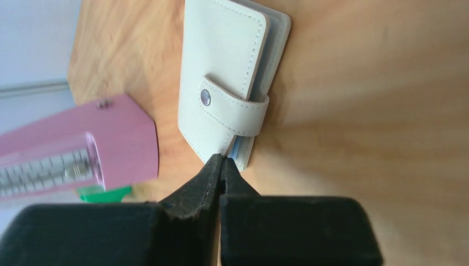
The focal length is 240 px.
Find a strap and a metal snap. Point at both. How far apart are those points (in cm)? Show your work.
Strap: pixel (238, 113), depth: about 12.8 cm
Metal snap: pixel (206, 98), depth: about 13.9 cm
Offset across the image: about 2.1 cm
Depth offset = 13.9 - 12.8 = 1.1 cm
Distance = sqrt(offset across the image^2 + depth offset^2) = sqrt(2.1^2 + 1.1^2) = 2.4 cm
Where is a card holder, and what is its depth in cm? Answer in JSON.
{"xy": [236, 30], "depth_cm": 11.5}
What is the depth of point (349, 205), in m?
0.033
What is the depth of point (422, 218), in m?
0.094
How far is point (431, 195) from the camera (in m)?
0.090
